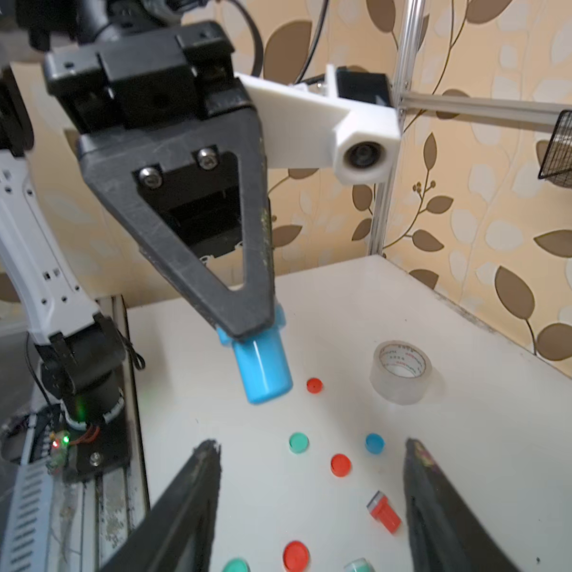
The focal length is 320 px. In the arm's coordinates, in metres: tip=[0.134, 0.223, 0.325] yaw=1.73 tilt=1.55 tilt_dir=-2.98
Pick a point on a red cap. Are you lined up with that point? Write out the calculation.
Red cap: pixel (299, 551)
Where the gripper would land if lowered straight down: below the picture
Gap right in the picture ≈ 0.002 m
Gap up in the picture ≈ 0.120 m
Picture right, in the arm's axes = (cos(yaw), sin(yaw)) = (cos(1.73), sin(1.73)) = (-0.159, 0.987)
Picture up, in the arm's axes = (-sin(yaw), cos(yaw)) = (-0.987, -0.159)
Move = gap right × picture right + gap up × picture up = 0.002 × (-0.159, 0.987) + 0.120 × (-0.987, -0.159) = (-0.119, -0.017) m
Goal = tip + move = (0.134, 0.223) + (-0.119, -0.017) = (0.015, 0.206) m
Distance to move = √((-0.119)² + (-0.017)²) = 0.120 m
Lined up (within 0.02 m)? 0.120 ≥ 0.02, so no
